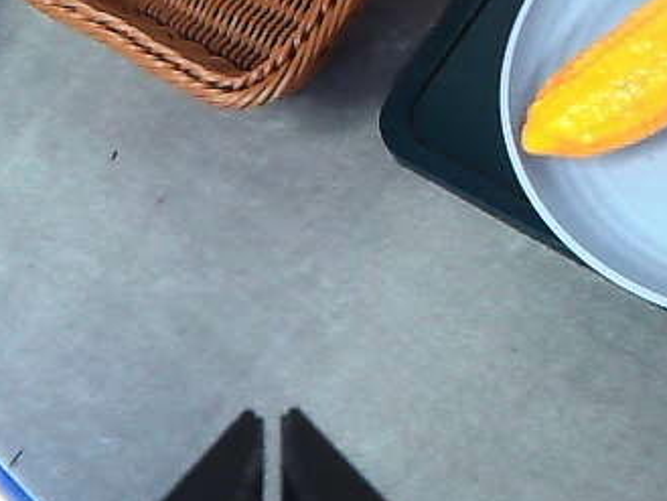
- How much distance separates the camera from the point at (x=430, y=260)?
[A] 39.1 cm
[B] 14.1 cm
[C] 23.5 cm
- [A]
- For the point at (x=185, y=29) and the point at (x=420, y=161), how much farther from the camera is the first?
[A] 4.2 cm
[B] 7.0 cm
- [B]
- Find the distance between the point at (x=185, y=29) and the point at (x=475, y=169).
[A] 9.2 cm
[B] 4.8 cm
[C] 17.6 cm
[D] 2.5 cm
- [C]
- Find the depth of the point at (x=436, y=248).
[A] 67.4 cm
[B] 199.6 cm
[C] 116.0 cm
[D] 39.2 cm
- [D]
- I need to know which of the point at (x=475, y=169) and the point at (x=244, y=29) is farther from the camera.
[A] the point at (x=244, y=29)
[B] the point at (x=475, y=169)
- [A]
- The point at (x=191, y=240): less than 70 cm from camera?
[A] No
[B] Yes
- [B]
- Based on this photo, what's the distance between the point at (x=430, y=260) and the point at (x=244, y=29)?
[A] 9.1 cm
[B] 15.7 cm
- [B]
